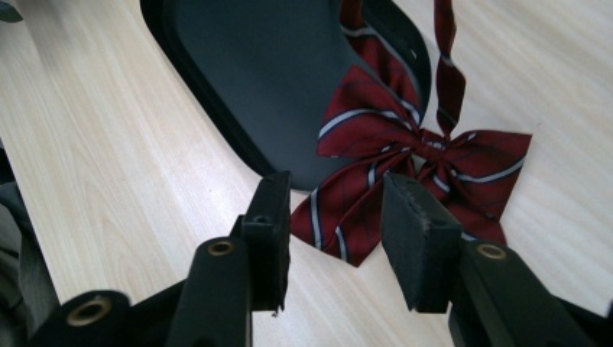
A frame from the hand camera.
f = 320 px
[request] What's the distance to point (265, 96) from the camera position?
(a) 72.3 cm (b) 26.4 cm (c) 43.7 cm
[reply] (b) 26.4 cm
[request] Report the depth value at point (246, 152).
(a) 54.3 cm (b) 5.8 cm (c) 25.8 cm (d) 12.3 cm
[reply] (c) 25.8 cm
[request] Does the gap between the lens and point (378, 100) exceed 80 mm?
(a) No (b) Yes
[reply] (b) Yes
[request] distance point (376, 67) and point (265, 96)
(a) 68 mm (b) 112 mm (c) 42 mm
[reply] (b) 112 mm
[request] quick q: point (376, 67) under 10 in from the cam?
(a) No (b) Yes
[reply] (b) Yes
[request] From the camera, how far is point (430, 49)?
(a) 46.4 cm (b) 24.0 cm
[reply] (b) 24.0 cm
